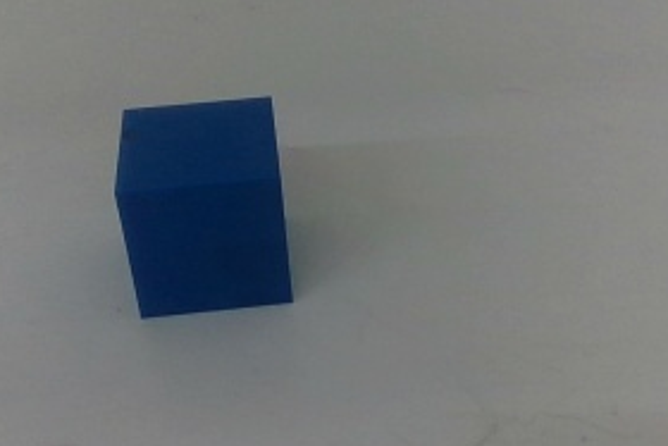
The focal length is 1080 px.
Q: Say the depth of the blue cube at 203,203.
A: Approximately 12.9 in.
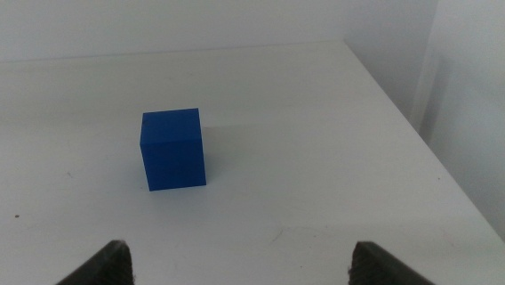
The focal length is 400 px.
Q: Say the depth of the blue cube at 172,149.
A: Approximately 13.0 in.
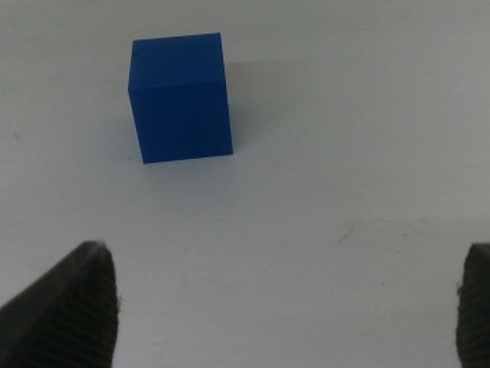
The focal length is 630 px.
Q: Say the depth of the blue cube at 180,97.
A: Approximately 13.0 in.
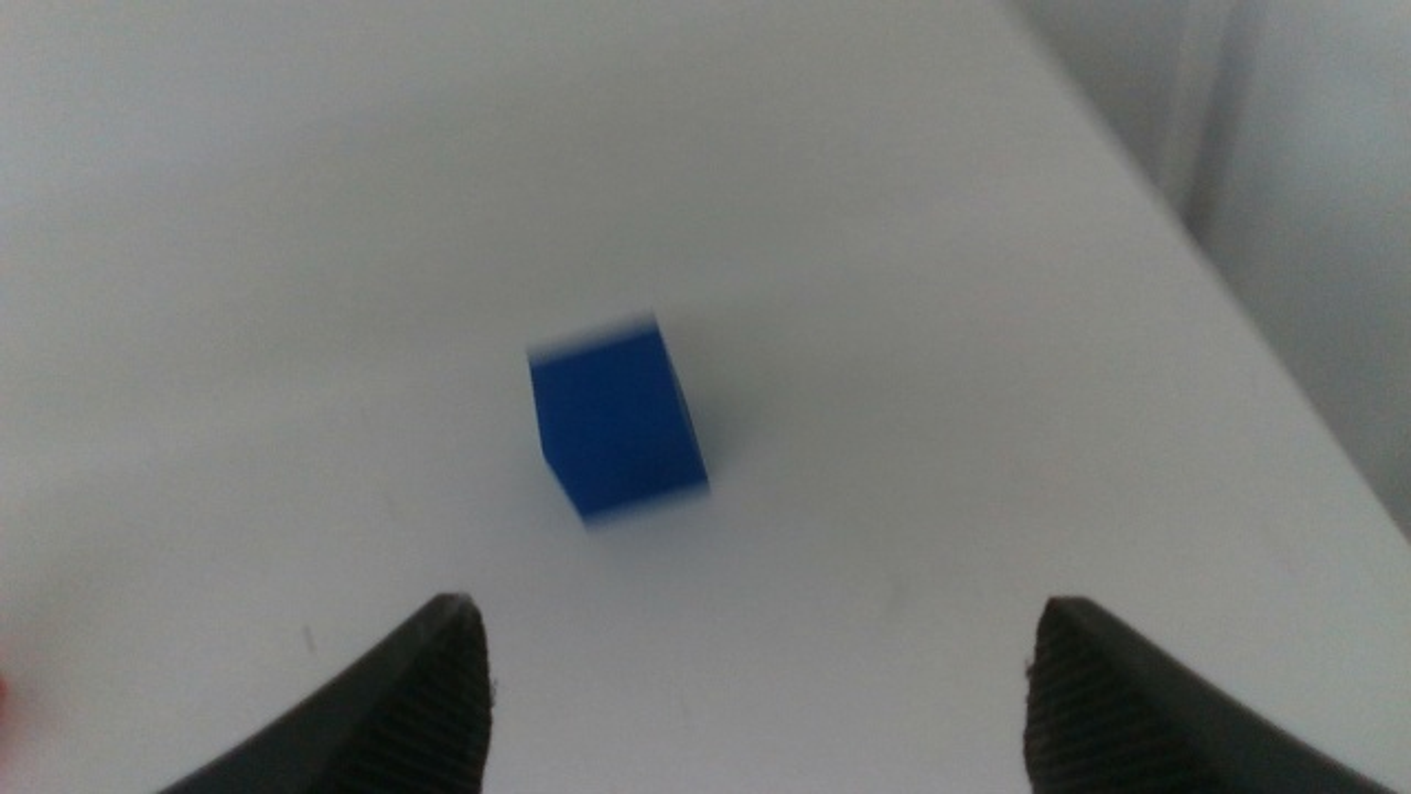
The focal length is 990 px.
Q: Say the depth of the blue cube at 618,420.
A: Approximately 13.5 in.
